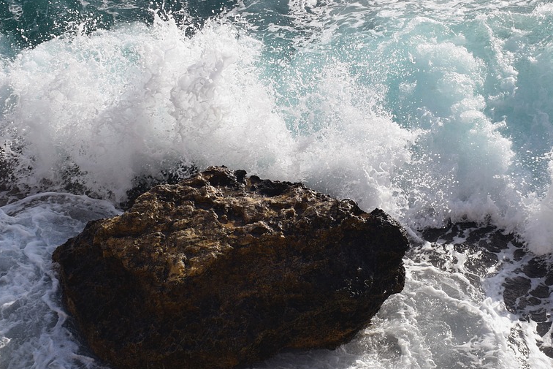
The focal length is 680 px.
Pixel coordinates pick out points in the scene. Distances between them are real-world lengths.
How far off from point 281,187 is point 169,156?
2.45 metres

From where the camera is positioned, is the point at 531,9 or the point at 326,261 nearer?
the point at 326,261

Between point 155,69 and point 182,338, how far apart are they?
4.52 metres

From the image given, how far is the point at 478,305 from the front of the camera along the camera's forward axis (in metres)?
7.00

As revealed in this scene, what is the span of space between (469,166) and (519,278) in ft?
6.15

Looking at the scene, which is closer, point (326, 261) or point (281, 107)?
point (326, 261)

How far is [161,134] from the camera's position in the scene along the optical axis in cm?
917

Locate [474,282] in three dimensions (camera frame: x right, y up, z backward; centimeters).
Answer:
(215, -106, -732)

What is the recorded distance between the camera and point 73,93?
9805 mm

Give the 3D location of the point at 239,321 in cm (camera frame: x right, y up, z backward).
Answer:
(-34, -124, -615)

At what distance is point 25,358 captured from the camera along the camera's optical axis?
6356mm

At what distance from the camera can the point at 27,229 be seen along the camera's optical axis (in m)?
8.07

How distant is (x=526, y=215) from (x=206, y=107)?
4.31m

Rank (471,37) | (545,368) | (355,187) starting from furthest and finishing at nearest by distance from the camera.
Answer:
(471,37), (355,187), (545,368)

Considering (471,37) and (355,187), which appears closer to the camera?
(355,187)

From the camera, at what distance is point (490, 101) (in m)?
9.60

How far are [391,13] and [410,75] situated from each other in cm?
191

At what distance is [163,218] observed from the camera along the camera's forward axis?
258 inches

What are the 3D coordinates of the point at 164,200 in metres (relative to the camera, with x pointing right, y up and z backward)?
(-1.11, -0.16, -6.75)

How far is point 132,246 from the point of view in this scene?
251 inches

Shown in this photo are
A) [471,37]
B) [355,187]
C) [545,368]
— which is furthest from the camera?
[471,37]

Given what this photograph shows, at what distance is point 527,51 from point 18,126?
7493mm

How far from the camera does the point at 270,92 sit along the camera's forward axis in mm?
9983
